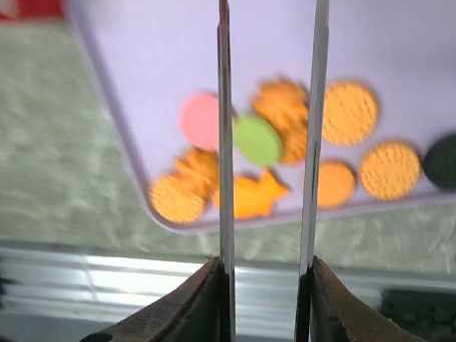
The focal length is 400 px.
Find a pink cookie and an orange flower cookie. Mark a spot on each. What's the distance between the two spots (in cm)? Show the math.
Pink cookie: at (199, 111), depth ≈ 31.3 cm
Orange flower cookie: at (390, 168), depth ≈ 31.4 cm
Offset across the image ≈ 15.7 cm
Depth offset = 31.4 − 31.3 = 0.1 cm
Total distance = √(offset across the image² + depth offset²) = √(15.7² + 0.1²) = 15.7 cm
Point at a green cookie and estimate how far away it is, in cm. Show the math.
Location: (256, 140)
Opposite edges: (237, 121), (278, 161)
Apparent size = √((278 − 237)² + (161 − 121)²) = 57 px
Real size ≈ 4.4 cm
Depth = focal length × real size / apparent size = 400 × 4.4 / 57 = 30.9 cm
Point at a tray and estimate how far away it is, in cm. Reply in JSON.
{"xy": [437, 45], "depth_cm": 27.9}
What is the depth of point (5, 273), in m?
0.426
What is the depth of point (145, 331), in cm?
8.1
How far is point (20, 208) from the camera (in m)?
0.384
